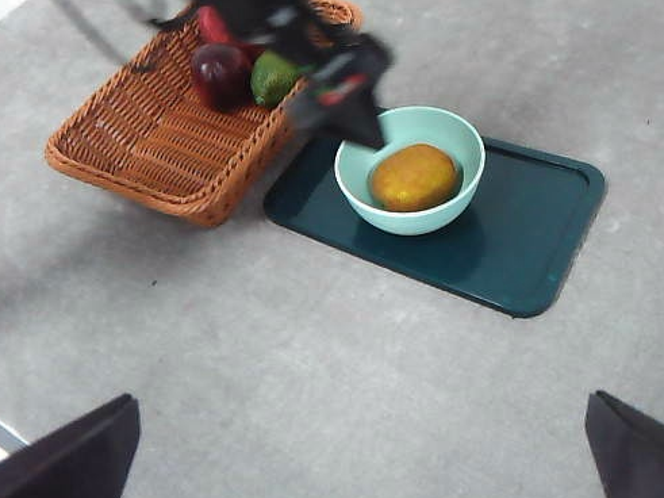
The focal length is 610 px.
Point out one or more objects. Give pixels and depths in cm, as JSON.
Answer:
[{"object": "golden fruit", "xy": [415, 177], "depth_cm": 48.5}]

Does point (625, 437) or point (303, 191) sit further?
point (303, 191)

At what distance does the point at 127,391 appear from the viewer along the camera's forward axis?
1.535 feet

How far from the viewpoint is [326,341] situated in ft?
1.524

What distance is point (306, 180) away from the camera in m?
0.564

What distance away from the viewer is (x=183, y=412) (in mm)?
450

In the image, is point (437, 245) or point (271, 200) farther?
point (271, 200)

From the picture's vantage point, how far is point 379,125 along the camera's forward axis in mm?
440

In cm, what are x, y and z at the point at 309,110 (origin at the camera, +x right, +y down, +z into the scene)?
(-1.6, -9.5, 42.2)

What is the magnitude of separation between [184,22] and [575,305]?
46.7cm

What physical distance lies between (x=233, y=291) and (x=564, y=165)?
0.301 m

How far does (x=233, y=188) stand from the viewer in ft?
1.730

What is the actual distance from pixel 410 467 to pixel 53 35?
2.234 feet

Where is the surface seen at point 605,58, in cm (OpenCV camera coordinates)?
(26.9, -18.8, 59.7)

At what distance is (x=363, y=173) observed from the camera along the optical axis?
1.692 ft

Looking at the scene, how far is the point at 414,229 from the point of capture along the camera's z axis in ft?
1.553

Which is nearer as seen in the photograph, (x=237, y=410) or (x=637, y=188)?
(x=237, y=410)

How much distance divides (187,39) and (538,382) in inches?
18.89
